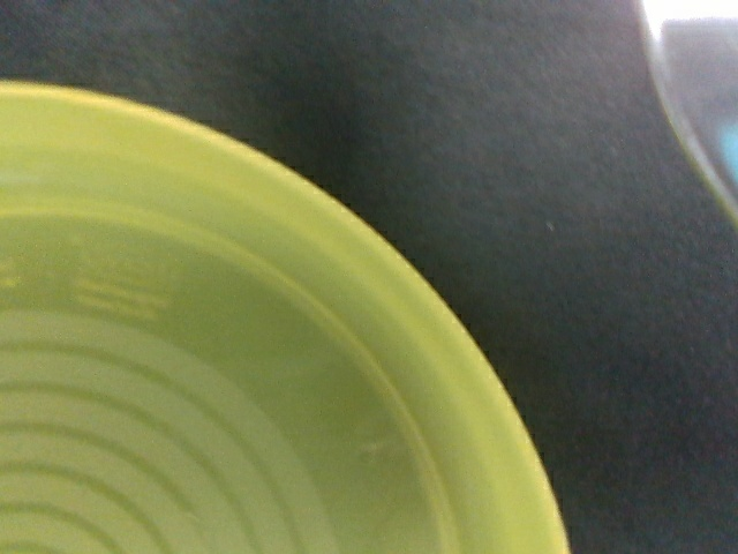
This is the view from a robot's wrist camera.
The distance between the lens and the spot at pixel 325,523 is 126 mm.
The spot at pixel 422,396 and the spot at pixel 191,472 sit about 44 mm from each other.
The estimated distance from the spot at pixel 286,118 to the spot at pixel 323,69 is 11 mm.
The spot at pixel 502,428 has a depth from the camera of 110 mm.
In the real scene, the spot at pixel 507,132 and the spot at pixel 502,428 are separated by 53 mm, point to point.
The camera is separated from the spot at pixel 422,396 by 122 mm.
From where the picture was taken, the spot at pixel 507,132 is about 127 mm away.
